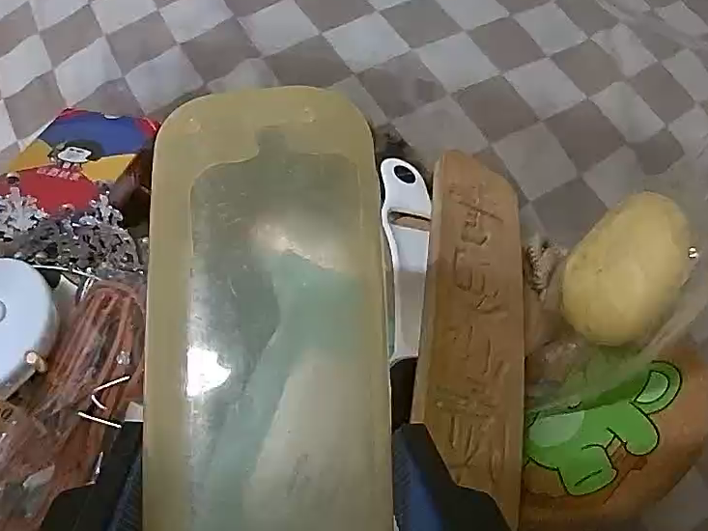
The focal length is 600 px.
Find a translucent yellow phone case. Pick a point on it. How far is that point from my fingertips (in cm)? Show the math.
Where the fingertips would meet: pixel (281, 450), depth ≈ 12.9 cm
Translucent yellow phone case: pixel (266, 355), depth ≈ 10.5 cm
Ahead = object depth - fingertip depth = 10.5 - 12.9 = -2.4 cm
Right of the fingertips ≈ -0.3 cm
Down from the fingertips ≈ -2.4 cm
Distance = √(ahead² + right² + down²) = √((-2.4)² + (-0.3)² + (-2.4)²) = 3.4 cm
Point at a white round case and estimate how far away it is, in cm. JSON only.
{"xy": [2, 321], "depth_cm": 22.8}
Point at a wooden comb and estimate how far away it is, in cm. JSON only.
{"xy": [469, 326], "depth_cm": 20.6}
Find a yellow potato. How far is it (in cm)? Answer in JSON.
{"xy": [624, 264], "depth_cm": 17.3}
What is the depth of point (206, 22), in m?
0.347
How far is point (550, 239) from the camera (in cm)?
28.6
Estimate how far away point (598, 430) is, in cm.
18.1
